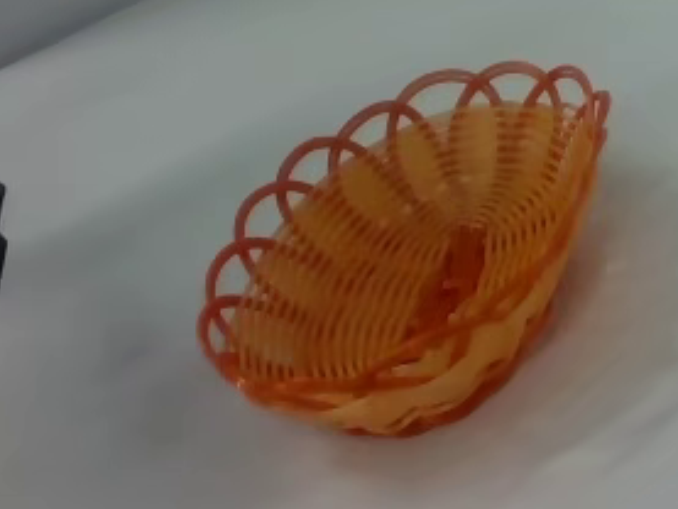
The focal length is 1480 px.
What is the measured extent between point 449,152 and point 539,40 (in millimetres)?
164

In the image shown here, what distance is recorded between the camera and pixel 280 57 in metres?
0.758

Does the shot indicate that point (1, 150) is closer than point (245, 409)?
No

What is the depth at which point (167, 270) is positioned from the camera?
0.595 metres

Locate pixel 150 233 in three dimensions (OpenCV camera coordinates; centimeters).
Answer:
(-7.8, -0.9, 63.0)

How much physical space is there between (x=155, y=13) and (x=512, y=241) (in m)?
0.475

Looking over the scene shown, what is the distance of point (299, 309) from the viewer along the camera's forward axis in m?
0.482

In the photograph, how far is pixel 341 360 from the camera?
465 mm

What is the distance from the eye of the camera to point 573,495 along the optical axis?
15.46 inches

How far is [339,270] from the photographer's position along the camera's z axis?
1.633 ft

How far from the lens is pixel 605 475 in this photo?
1.293ft

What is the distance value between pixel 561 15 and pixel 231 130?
16.3cm

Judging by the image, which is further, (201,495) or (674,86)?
(674,86)

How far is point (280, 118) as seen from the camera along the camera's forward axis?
688mm

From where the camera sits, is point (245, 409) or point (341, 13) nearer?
point (245, 409)

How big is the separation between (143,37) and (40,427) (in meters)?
0.382

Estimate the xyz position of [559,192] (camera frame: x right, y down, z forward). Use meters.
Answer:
(0.070, -0.020, 0.468)
